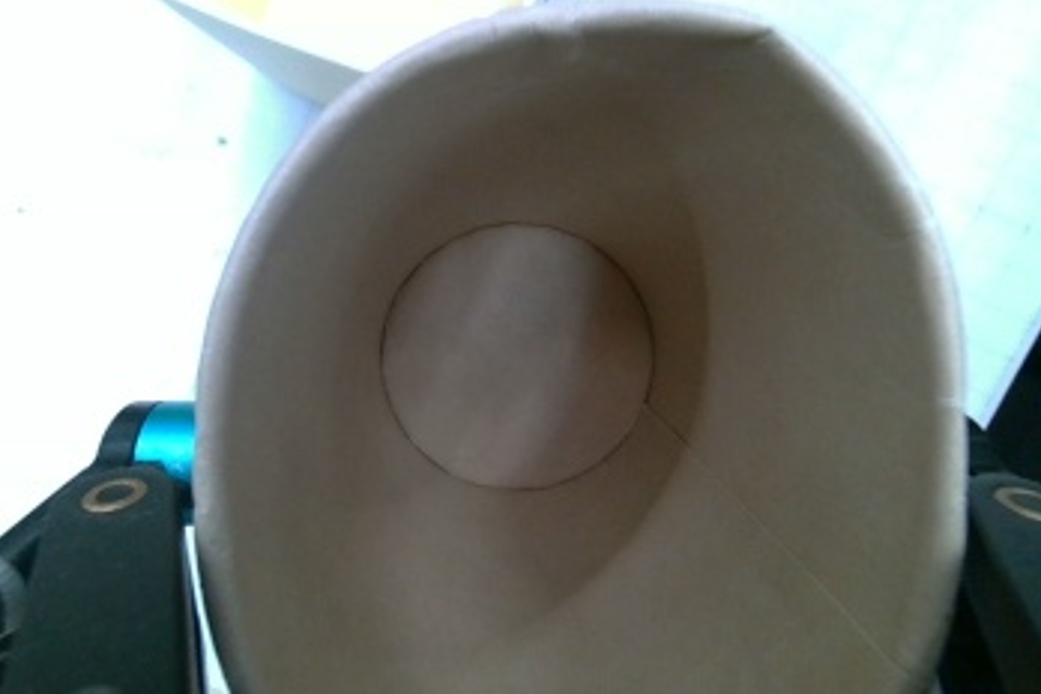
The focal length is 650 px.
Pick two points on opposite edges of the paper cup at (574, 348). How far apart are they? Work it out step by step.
Actual size ≈ 6.9 cm
Opposite edges: (207, 348), (955, 348)
Size in the image = 955 − 207 = 748 px
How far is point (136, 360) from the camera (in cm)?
35.3
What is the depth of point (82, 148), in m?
0.35
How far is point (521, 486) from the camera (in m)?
0.13
